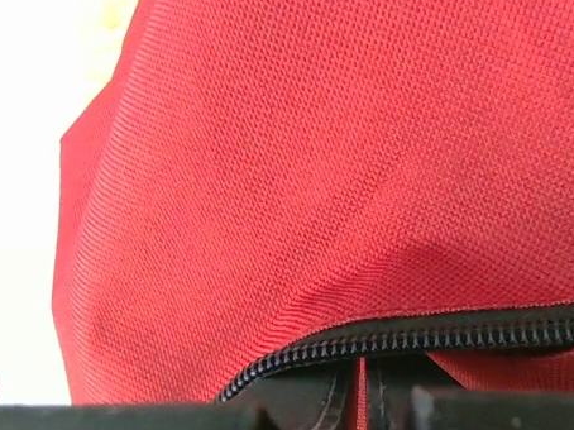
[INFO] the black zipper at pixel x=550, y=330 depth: 9 cm
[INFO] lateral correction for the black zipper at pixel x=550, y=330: right by 4 cm
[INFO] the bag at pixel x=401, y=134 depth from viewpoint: 11 cm
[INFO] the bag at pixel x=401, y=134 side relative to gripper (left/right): right
